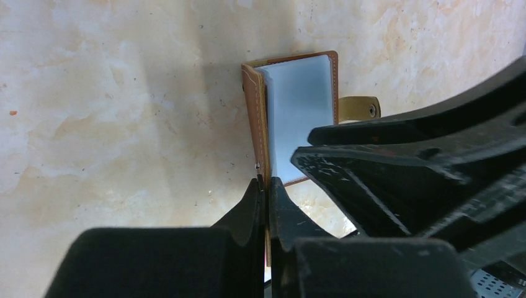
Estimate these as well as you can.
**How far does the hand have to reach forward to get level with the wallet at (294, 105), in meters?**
around 0.066 m

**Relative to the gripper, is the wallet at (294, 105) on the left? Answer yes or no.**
no

